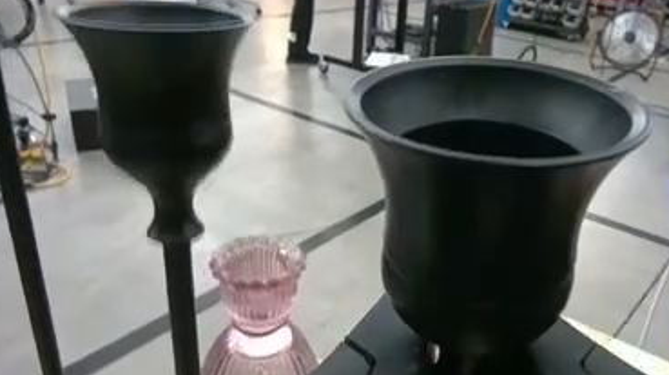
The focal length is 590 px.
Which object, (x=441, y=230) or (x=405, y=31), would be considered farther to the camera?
(x=405, y=31)

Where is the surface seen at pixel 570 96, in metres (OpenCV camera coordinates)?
(0.036, -0.014, 0.085)

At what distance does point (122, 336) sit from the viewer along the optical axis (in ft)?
5.76

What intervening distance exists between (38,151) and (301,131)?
1.32m

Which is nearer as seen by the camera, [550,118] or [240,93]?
[550,118]

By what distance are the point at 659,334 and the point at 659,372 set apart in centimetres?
152.0

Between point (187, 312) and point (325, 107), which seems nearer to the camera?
point (187, 312)

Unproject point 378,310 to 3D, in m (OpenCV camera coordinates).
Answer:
(0.007, 0.018, 0.085)

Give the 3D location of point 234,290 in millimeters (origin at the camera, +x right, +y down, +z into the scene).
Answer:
(-39, 42, 242)

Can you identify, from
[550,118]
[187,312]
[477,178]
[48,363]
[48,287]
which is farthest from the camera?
[48,287]

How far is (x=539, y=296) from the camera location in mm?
72

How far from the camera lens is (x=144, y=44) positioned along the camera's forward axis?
0.10 m

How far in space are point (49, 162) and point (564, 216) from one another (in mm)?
2934

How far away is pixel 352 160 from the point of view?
306.5 centimetres

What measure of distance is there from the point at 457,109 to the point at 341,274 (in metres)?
2.07

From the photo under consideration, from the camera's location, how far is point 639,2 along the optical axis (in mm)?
4535

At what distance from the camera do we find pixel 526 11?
479.3 centimetres

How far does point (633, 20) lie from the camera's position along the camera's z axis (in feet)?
14.07

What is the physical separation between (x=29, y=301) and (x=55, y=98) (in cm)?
350.1

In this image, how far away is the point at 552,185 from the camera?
0.210ft

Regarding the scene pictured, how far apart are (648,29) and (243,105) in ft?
10.20

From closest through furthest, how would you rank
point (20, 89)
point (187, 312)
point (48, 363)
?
1. point (187, 312)
2. point (48, 363)
3. point (20, 89)

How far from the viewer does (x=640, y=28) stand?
14.076 ft
